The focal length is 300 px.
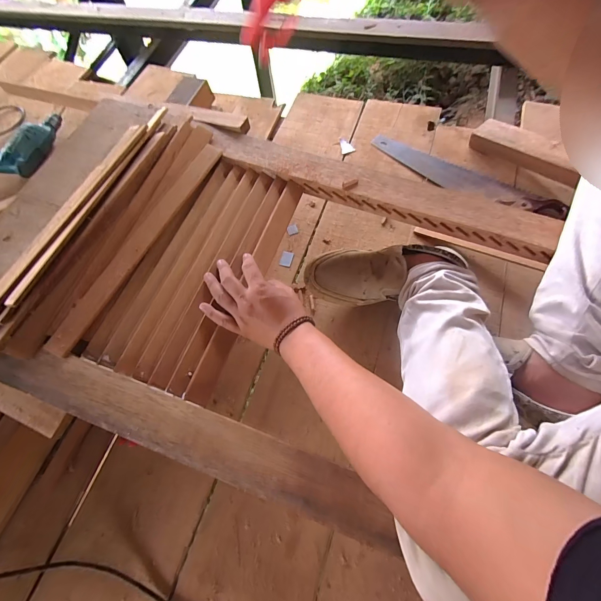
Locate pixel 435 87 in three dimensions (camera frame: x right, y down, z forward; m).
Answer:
(0.968, -1.521, 2.173)

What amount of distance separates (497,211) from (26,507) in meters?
0.88

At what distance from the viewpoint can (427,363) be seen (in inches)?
14.49

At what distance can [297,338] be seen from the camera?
0.37 meters

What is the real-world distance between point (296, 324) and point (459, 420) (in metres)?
0.20

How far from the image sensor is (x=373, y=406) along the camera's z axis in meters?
0.26

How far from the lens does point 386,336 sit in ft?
1.82

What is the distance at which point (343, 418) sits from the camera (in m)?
0.26

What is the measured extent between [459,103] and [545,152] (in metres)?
1.98

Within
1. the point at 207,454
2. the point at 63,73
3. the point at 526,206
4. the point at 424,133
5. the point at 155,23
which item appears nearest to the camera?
the point at 207,454

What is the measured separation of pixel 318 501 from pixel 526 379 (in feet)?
1.02

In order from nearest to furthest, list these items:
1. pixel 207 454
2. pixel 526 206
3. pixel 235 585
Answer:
pixel 207 454
pixel 235 585
pixel 526 206

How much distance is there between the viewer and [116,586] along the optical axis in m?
0.45

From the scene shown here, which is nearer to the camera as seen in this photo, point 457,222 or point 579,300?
point 579,300

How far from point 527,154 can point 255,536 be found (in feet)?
2.82

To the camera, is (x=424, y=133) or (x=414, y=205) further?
(x=424, y=133)

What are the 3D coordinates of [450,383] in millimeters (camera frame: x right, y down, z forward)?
(164, 91, 332)

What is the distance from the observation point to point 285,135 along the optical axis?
2.577ft

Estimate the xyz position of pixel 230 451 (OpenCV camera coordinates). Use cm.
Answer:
(-8.1, 17.5, 35.2)

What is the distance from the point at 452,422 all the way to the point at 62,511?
1.884ft

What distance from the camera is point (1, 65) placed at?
105.3cm

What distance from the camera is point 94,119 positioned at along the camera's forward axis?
22.15 inches

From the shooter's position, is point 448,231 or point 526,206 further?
point 526,206
